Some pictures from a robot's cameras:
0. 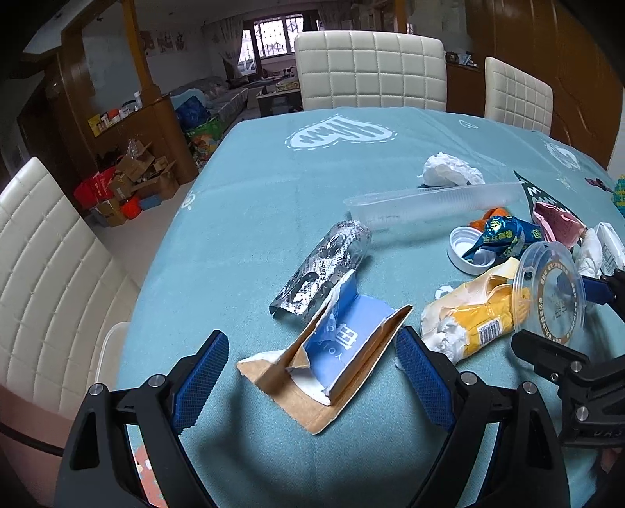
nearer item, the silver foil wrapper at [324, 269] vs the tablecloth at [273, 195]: silver foil wrapper
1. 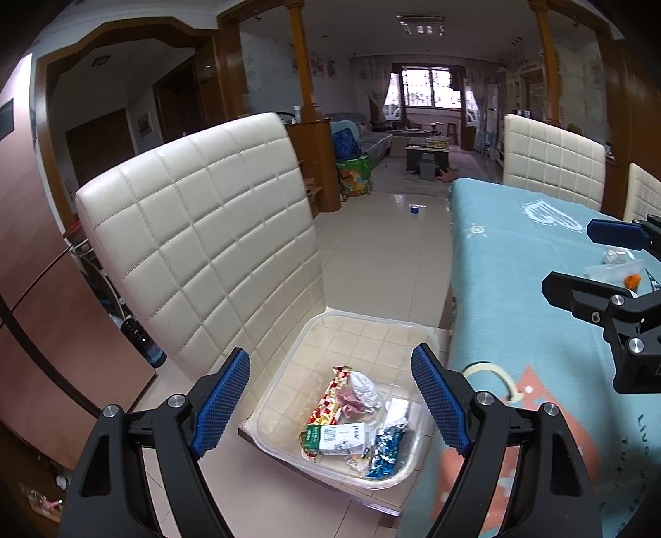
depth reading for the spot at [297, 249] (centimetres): 50.8
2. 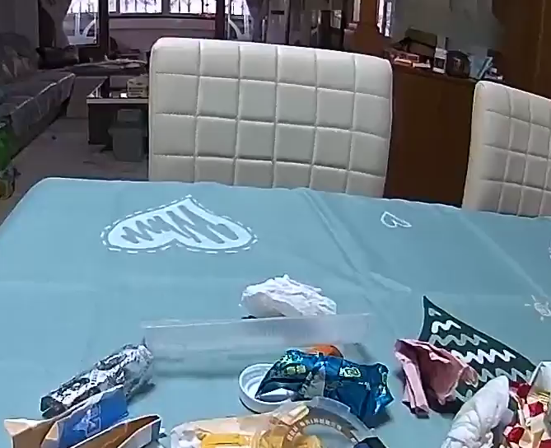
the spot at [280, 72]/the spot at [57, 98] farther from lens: spot at [57, 98]
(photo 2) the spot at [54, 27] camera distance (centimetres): 518.0
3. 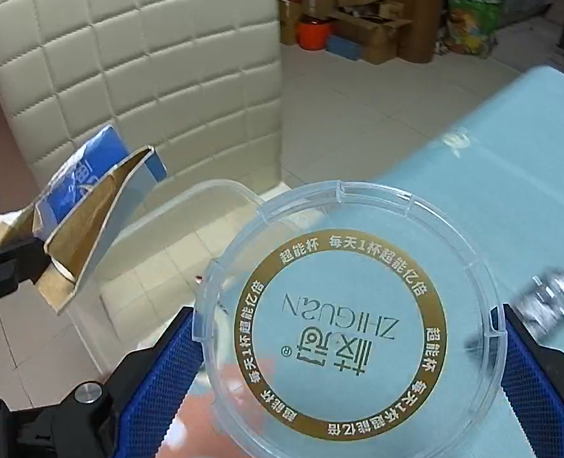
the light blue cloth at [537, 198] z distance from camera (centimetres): 26.1
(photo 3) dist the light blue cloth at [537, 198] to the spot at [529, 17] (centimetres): 387.2
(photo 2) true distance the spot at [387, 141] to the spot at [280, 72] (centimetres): 20.7
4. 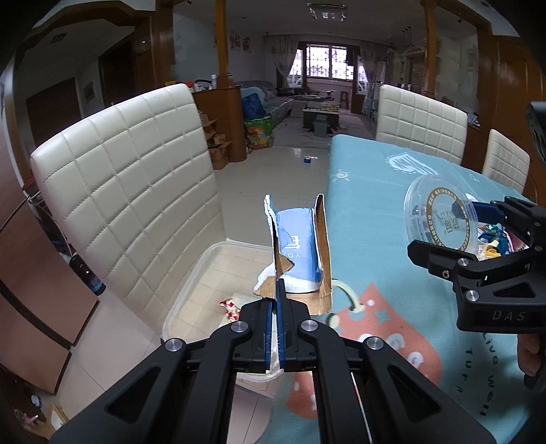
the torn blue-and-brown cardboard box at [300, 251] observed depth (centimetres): 12.8
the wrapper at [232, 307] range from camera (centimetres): 48.8
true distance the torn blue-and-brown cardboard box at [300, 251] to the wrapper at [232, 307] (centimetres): 41.7
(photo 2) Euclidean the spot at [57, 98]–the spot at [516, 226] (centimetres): 408.1
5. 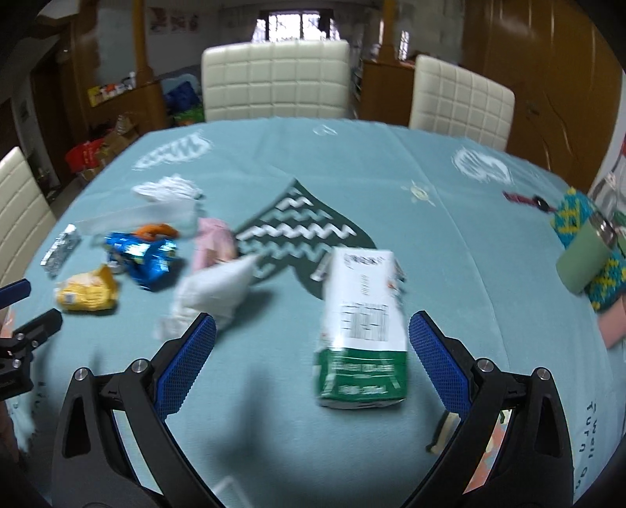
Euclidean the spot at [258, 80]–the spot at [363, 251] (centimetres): 58.4
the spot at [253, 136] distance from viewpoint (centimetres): 39.7
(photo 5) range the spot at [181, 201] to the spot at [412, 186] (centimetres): 28.1
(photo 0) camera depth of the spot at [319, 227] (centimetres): 19.2
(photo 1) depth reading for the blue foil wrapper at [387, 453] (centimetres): 31.1
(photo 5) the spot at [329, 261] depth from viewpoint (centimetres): 16.4
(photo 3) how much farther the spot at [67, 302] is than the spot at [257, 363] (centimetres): 4.6
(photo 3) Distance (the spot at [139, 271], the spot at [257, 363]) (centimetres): 56.4
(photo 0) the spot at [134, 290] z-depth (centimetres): 47.6
